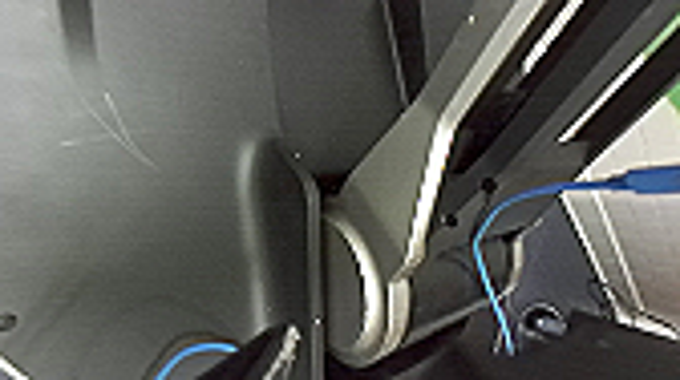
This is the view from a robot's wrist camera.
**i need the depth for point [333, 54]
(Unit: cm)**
Around 38.4 centimetres.

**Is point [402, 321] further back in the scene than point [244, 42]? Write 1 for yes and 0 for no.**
0

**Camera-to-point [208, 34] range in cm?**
Around 27.0 centimetres.

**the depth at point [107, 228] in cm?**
Around 22.6 centimetres.

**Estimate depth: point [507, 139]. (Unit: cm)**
Around 22.5 centimetres.

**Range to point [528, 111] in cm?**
Around 22.0 centimetres.

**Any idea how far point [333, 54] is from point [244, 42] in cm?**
Around 12.2 centimetres.

